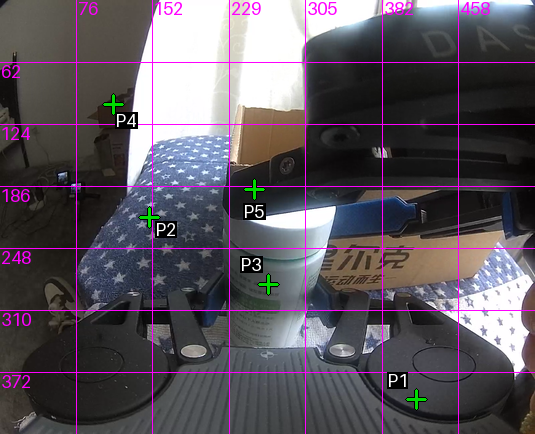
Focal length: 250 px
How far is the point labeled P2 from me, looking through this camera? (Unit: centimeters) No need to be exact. Approximately 25 cm.
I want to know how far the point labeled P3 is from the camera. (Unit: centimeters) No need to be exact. Approximately 10 cm.
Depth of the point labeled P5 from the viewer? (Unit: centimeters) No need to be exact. Approximately 8 cm.
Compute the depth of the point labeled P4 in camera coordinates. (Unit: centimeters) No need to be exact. Approximately 91 cm.
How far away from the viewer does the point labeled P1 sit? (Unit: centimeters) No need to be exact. Approximately 4 cm.
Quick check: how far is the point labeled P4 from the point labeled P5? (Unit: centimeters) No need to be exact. Approximately 122 cm.
